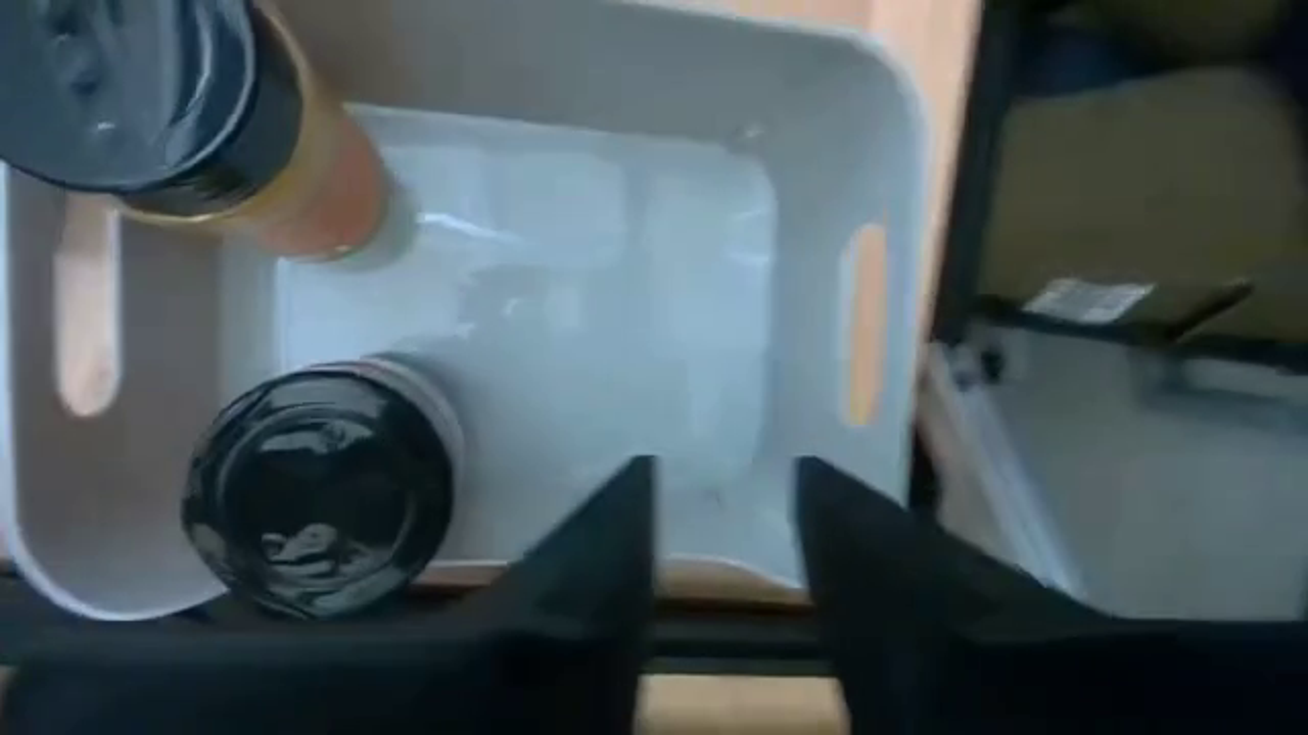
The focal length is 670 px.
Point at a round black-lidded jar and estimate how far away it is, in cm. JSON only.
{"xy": [323, 462], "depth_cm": 12.5}
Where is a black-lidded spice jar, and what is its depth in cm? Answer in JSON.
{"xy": [170, 111], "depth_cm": 10.0}
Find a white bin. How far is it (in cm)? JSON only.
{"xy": [679, 150], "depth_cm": 22.9}
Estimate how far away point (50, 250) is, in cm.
13.2
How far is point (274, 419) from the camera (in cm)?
12.4
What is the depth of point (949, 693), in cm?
5.8
